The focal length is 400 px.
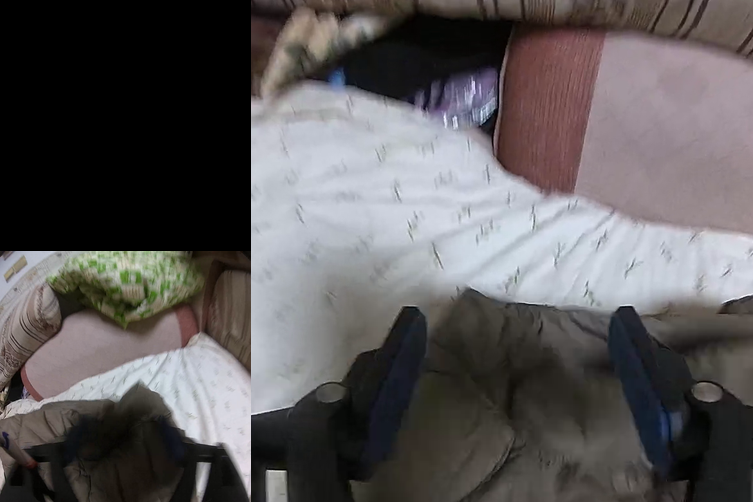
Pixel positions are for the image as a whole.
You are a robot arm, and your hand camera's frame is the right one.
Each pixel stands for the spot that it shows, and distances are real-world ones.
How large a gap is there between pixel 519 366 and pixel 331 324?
0.531ft

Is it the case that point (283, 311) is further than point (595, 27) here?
No

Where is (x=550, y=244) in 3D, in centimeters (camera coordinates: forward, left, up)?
(39.2, -4.8, 0.7)

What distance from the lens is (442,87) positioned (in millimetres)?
460

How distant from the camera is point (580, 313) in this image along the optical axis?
0.326 metres

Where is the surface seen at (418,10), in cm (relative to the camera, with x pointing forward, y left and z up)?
(36.4, 9.3, 25.6)

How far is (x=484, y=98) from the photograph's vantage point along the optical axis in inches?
18.20

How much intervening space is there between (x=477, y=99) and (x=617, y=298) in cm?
28.9

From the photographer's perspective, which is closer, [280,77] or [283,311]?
[283,311]

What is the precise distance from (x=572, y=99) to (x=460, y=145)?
5.43 inches

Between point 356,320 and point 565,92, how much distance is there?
300 millimetres

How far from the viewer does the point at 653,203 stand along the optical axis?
1.348ft

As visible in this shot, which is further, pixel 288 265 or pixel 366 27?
pixel 366 27

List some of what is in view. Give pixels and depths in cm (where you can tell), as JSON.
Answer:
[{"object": "bed", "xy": [265, 245], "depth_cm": 34.8}, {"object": "grey garment", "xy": [522, 457]}]

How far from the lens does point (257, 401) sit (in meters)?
0.266

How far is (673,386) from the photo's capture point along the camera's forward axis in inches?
3.10

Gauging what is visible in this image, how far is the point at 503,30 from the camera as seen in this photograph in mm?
438

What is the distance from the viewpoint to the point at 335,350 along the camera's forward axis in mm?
303
